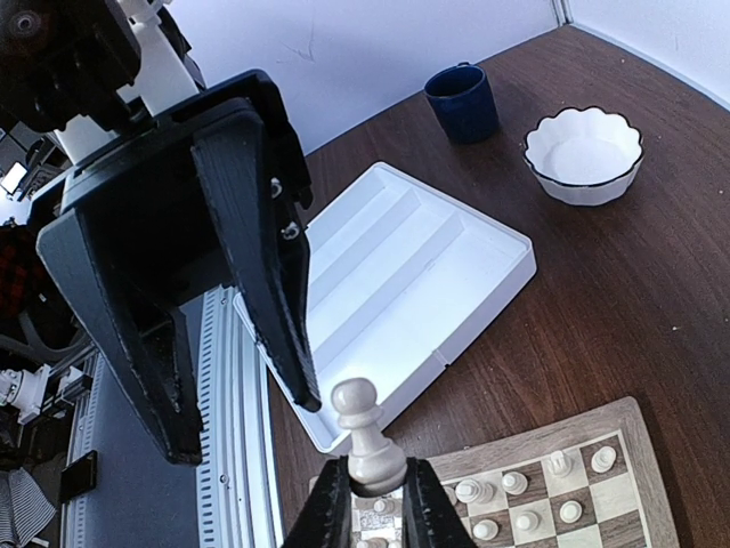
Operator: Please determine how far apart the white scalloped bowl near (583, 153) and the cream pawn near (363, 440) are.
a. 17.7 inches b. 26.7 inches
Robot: a
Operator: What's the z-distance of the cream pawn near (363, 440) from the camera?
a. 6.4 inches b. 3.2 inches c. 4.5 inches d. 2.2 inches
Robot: b
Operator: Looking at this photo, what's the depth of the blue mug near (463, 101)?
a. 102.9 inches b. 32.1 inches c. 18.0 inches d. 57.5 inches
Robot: c
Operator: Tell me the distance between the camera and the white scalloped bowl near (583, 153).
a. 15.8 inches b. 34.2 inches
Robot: a
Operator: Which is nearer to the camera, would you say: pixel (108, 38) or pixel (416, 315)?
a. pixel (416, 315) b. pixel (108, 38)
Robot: b
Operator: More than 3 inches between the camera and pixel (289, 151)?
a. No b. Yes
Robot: b
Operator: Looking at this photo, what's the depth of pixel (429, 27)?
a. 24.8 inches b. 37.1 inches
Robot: a
